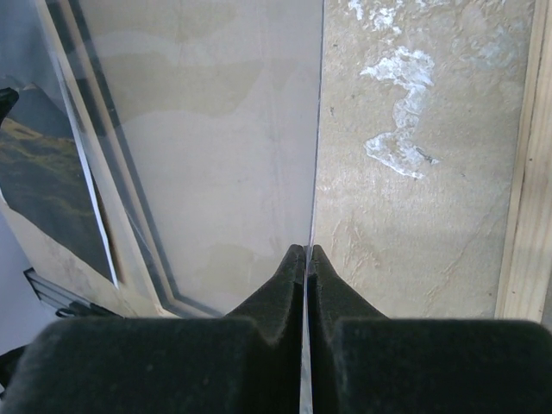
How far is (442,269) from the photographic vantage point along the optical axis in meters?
0.19

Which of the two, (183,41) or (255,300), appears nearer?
(255,300)

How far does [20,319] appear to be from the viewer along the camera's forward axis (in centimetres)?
78.1

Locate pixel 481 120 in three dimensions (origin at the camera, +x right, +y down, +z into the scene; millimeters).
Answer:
(87, -37, 150)

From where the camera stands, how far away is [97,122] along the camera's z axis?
0.35 meters

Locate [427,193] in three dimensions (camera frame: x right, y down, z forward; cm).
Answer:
(7.5, -0.7, 18.0)

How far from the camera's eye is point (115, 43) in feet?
0.93

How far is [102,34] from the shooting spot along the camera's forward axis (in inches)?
11.35

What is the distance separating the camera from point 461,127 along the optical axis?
156 mm

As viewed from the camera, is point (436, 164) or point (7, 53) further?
point (7, 53)

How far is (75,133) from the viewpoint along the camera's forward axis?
385mm

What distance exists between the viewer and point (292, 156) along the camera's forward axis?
0.22 meters

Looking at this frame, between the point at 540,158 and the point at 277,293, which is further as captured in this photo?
the point at 540,158

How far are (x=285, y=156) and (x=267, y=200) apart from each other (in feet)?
0.13

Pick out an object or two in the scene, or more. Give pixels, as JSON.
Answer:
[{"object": "glass pane", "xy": [214, 129]}]

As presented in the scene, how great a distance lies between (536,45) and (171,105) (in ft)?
0.74

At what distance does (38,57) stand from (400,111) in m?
0.35

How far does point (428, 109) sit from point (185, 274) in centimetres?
28.7
